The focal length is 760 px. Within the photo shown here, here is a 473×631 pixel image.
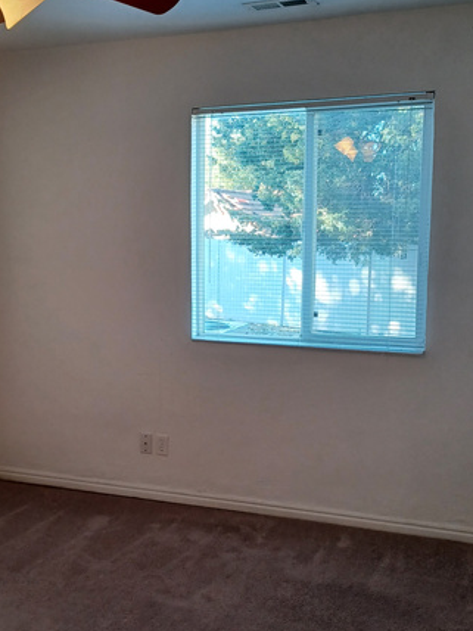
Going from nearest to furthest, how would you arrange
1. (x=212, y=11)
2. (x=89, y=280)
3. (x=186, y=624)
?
(x=186, y=624) < (x=212, y=11) < (x=89, y=280)

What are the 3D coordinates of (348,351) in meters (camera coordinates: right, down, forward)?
(0.53, 0.17, 3.67)

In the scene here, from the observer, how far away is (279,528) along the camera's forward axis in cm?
371

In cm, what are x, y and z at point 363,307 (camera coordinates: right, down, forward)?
(59, -4, 365)

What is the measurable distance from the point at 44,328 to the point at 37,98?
4.10 ft

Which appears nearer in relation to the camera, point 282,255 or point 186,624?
point 186,624

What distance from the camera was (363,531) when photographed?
3695mm

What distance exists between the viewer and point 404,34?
11.5ft

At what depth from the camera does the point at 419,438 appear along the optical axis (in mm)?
3618

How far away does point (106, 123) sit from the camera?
3970mm

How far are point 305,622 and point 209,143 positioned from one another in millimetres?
2274

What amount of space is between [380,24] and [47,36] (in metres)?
1.59

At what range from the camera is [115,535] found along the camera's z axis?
356 centimetres

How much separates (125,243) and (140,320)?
1.35ft

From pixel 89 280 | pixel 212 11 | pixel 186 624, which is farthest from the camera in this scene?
pixel 89 280

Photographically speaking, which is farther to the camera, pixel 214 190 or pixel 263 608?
pixel 214 190

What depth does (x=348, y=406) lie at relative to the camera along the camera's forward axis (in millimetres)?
3711

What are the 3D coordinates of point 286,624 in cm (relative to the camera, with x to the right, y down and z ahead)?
(18, 114, 280)

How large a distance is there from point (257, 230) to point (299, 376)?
0.75 m

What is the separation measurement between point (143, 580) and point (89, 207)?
1963 millimetres

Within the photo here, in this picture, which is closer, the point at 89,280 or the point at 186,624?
the point at 186,624

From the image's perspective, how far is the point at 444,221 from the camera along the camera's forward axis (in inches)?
137

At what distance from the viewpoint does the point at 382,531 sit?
3693mm
